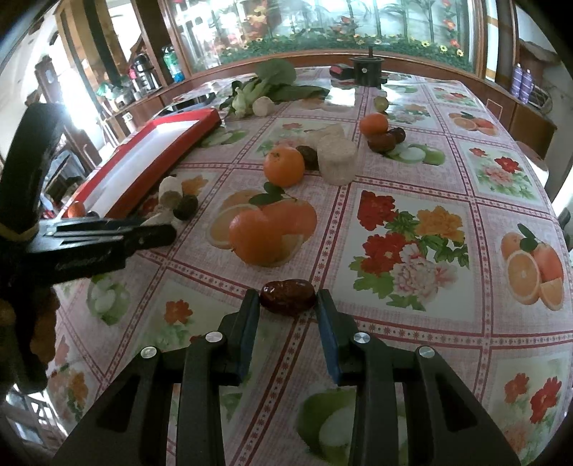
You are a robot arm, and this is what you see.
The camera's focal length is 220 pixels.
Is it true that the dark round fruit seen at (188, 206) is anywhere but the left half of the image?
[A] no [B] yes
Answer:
[A]
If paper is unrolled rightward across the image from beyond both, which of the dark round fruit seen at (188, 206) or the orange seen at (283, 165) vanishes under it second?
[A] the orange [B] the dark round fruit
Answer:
[A]
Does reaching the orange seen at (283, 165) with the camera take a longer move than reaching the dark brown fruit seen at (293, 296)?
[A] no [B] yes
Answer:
[B]
